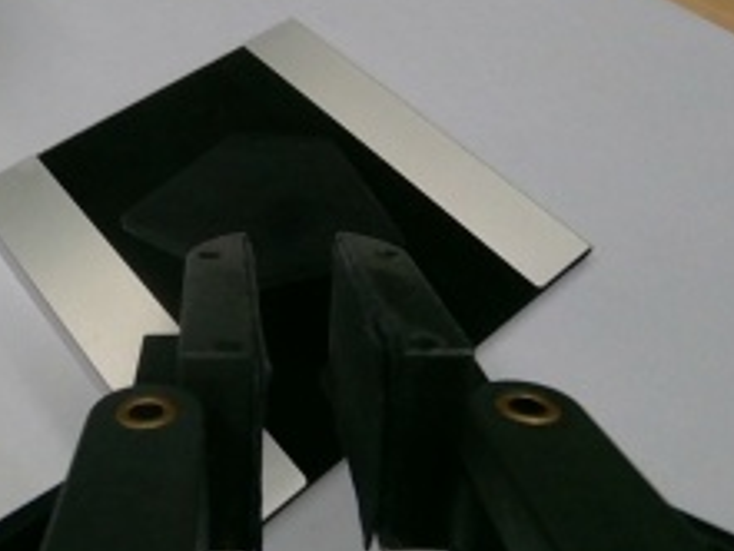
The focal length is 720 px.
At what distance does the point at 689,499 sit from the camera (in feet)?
0.747

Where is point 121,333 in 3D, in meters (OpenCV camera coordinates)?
(-0.078, 0.019, 0.222)

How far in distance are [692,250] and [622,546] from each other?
240 mm

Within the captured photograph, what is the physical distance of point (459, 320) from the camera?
244 millimetres

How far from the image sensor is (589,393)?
0.241 m

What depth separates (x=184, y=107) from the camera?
27.8 centimetres

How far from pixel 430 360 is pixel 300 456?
0.466ft

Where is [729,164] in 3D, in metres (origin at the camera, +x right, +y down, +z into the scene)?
(0.135, -0.043, 0.304)

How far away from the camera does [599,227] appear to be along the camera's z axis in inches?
10.95

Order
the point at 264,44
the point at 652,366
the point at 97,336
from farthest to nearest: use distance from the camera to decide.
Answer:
1. the point at 264,44
2. the point at 652,366
3. the point at 97,336

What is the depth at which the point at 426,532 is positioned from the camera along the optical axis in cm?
8.4

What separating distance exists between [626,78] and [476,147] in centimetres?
8.1

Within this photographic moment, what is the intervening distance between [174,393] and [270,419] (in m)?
0.146

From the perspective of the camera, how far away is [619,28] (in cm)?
34.2

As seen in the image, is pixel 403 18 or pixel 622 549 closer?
pixel 622 549

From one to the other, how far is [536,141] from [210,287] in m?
0.228

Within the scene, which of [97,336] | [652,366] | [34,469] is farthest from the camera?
[652,366]

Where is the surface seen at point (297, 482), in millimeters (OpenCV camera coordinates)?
(-20, 59, 207)

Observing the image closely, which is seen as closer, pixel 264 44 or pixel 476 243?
pixel 476 243

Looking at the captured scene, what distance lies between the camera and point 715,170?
11.86 inches

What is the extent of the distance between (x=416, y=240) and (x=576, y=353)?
2.44 inches

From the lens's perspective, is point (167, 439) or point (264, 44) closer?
point (167, 439)

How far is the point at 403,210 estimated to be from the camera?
26.6 centimetres
